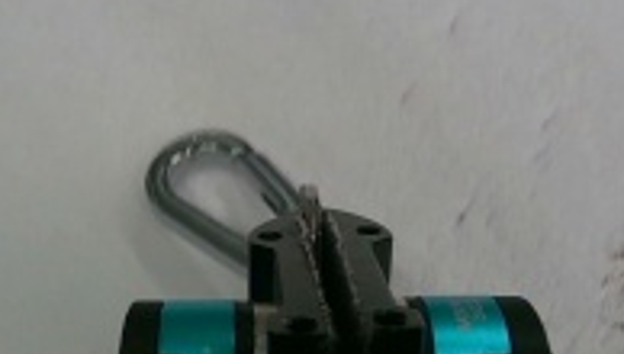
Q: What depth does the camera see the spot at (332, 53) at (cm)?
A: 15.8 cm.
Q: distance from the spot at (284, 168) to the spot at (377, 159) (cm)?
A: 1.9 cm.
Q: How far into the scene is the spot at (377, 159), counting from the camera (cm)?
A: 14.9 cm.
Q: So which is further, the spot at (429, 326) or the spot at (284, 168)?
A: The spot at (284, 168).
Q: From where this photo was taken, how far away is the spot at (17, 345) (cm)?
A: 13.5 cm.
